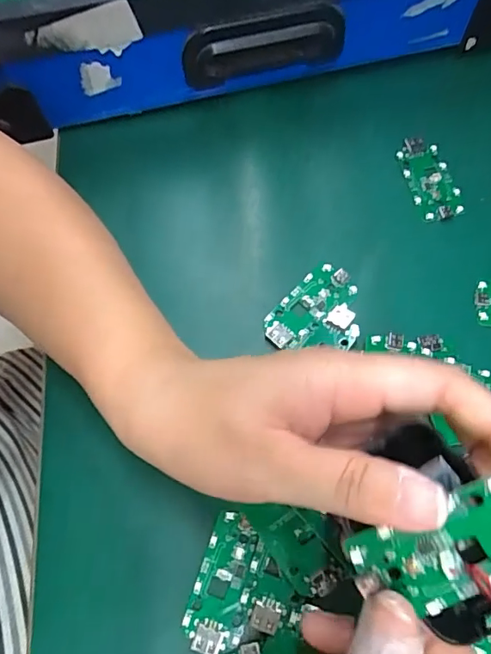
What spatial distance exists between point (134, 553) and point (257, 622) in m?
0.072

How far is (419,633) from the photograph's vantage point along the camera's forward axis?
0.448ft

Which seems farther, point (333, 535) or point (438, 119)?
point (438, 119)

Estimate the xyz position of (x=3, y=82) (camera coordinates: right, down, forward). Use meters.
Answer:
(-0.141, -0.141, 0.306)

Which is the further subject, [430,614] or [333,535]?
[333,535]

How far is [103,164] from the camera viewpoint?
0.350m

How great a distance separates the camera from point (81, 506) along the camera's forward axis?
26.3 centimetres

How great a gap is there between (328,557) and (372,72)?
0.332 metres

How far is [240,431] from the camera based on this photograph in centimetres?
14.7

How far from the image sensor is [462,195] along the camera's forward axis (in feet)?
1.064

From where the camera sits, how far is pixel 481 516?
0.139m

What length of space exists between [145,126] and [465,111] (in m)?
0.232

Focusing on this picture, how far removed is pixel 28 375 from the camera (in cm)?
46.3

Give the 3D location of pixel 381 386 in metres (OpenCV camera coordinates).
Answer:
(0.044, 0.019, 0.153)

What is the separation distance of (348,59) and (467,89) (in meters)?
0.094

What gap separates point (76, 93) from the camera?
0.325 metres

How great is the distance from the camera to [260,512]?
234mm

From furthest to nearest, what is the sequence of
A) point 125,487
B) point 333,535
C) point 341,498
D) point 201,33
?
point 201,33 > point 125,487 > point 333,535 > point 341,498

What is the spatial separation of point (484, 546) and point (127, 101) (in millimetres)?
328

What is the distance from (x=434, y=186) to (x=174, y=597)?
29.5 cm

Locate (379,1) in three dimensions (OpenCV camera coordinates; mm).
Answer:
(86, -206, 319)

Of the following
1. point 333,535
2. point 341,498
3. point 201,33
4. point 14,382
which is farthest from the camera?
point 14,382
